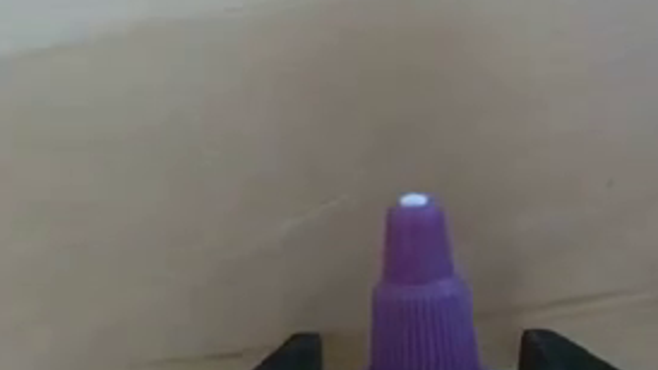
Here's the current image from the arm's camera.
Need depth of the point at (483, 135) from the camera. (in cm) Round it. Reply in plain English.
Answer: In this image, the depth of the point at (483, 135) is roughly 11 cm.
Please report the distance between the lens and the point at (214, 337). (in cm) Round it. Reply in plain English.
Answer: The distance between the lens and the point at (214, 337) is 12 cm.
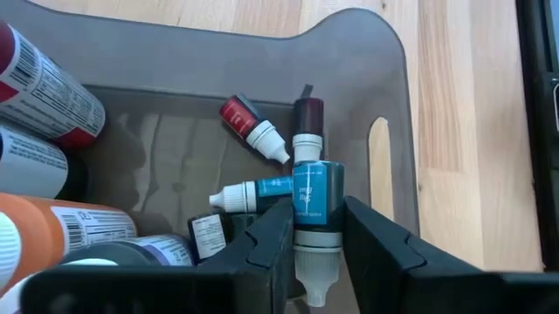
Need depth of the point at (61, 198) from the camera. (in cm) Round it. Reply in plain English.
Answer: In this image, the depth of the point at (61, 198) is roughly 13 cm.
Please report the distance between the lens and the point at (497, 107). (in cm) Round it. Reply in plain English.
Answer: The distance between the lens and the point at (497, 107) is 23 cm.
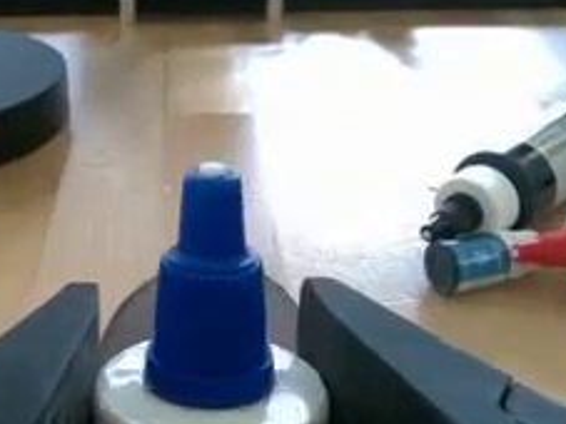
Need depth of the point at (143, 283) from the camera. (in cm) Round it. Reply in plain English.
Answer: In this image, the depth of the point at (143, 283) is roughly 30 cm.
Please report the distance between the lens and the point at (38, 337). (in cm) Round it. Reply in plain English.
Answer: The distance between the lens and the point at (38, 337) is 9 cm.
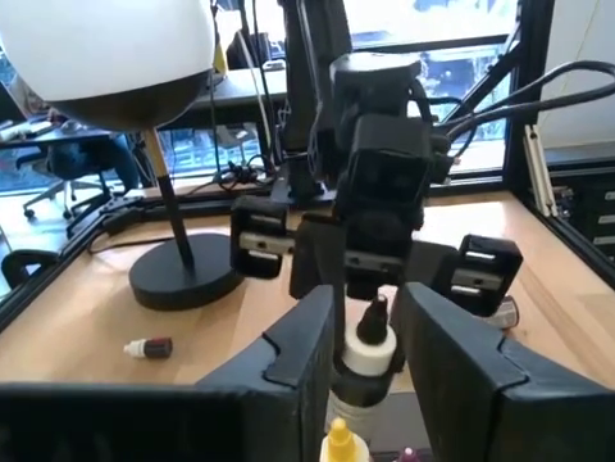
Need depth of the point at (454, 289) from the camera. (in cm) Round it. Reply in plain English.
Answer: In this image, the depth of the point at (454, 289) is roughly 26 cm.
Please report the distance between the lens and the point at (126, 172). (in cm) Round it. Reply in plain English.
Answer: The distance between the lens and the point at (126, 172) is 253 cm.
